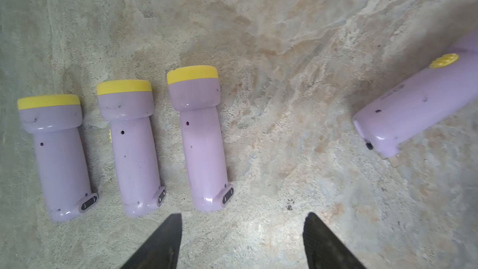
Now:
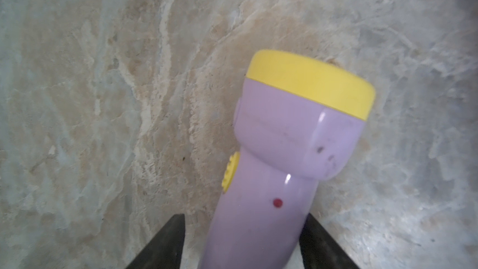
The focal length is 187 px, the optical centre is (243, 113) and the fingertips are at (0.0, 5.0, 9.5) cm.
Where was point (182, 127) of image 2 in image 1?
[391, 27]
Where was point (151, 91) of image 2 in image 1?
out of view
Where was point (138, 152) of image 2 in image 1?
[349, 23]
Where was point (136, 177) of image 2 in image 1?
[337, 37]
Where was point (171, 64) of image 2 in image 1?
out of view
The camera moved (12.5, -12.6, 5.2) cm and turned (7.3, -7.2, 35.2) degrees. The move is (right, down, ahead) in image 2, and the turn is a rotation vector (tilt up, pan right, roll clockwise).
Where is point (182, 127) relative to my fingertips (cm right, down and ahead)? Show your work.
Same point in image 1: (391, 27)
Lens distortion: small
Without the rotation = (391, 27) rotated by (-7.3, 7.2, -35.2) degrees = (344, -28)
Parallax in x = 344 - 182 = 162 px
Pixels from centre = 344 - 243 = 101 px
Depth = (focal length * move right - pixels from centre * move ahead) / parallax = (187 * 12.5 - 101 * 5.2) / 162 = (2337.5 - 525.2) / 162 = 1812.3 / 162 = 11.2 cm
Right of the camera = (x - centre x) * depth / focal length = (182 - 243) * 11.2 / 187 = -3.7 cm
Down from the camera = (y - centre y) * depth / focal length = (127 - 113) * 11.2 / 187 = 0.8 cm
From the fingertips = (right, down, depth) - fingertips = (-3.7, 0.8, 11.2) - (0.0, 5.0, 9.5) = (-3.7, -4.2, 1.7) cm
Between the fingers? no
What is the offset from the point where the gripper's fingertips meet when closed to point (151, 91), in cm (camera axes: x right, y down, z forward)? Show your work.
Same point in image 1: out of view, so can't triangulate
Depth by eye ≈ 11.3 cm
Right of the camera = (x - centre x) * depth / focal length = (151 - 243) * 11.3 / 187 = -5.6 cm
Down from the camera = (y - centre y) * depth / focal length = (91 - 113) * 11.3 / 187 = -1.3 cm
From the fingertips = (right, down, depth) - fingertips = (-5.6, -1.3, 11.3) - (0.0, 5.0, 9.5) = (-5.6, -6.3, 1.8) cm
Between the fingers? no
